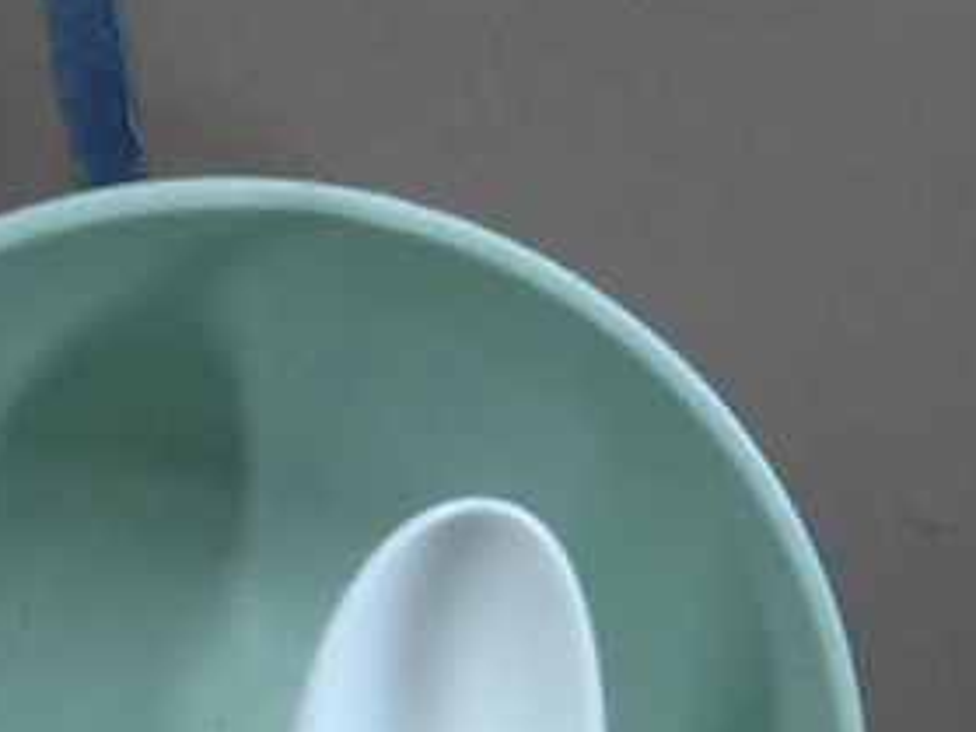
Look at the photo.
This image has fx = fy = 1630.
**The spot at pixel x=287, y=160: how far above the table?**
around 0.0in

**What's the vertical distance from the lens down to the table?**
around 8.5in

